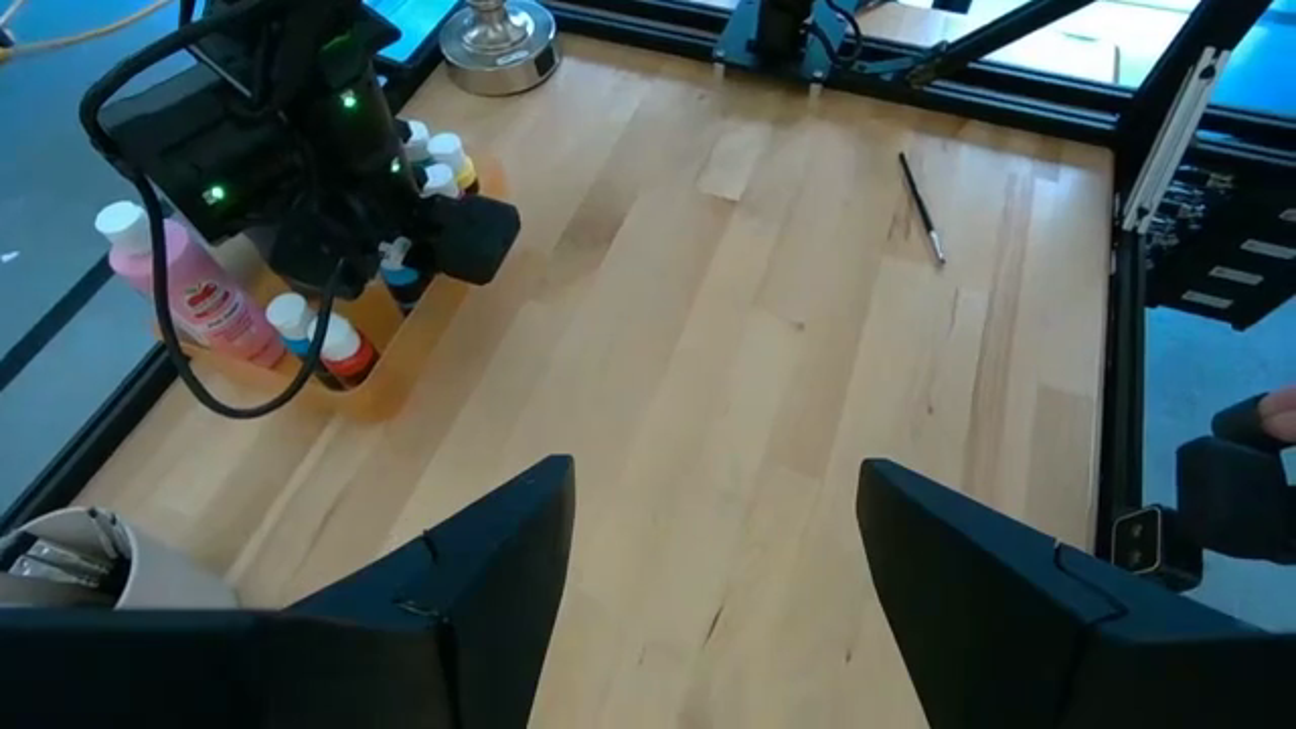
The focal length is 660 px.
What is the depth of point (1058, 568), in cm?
6.8
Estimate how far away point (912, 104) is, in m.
0.684
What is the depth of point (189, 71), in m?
0.329
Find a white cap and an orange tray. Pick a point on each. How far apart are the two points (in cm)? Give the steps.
White cap: pixel (124, 219), depth ≈ 41.5 cm
Orange tray: pixel (401, 337), depth ≈ 55.8 cm
Gap across the image ≈ 14.2 cm
Depth gap = 55.8 − 41.5 = 14.3 cm
Distance = √(gap across the image² + depth gap²) = √(14.2² + 14.3²) = 20.2 cm
